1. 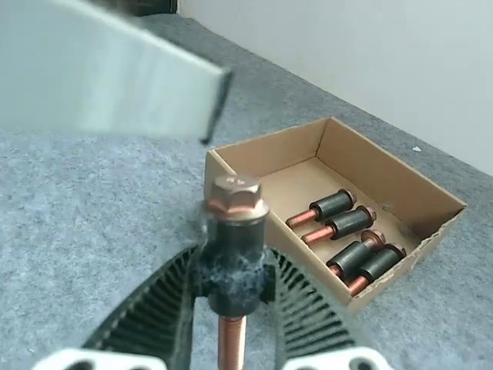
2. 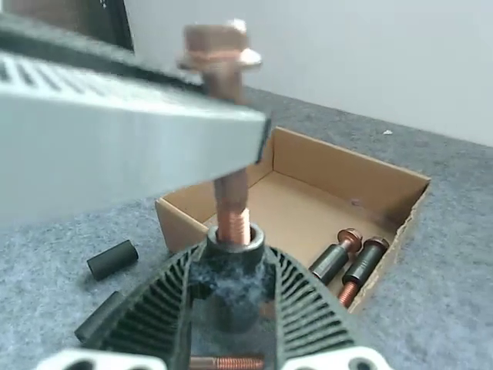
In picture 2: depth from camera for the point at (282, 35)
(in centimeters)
49.5 cm
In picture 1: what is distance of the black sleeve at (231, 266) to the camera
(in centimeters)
10.2 cm
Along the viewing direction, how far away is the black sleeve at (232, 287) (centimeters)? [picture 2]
10.4 cm
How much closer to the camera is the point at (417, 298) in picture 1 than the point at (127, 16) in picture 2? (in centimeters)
41.7 cm
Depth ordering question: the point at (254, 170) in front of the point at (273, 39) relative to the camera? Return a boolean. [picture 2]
true
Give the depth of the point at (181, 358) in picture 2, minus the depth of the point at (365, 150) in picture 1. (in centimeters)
-24.8 cm
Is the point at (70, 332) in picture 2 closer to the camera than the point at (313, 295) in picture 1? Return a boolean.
false
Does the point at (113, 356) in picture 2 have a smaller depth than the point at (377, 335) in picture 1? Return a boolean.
true
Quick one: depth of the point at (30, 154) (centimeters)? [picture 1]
31.9 cm
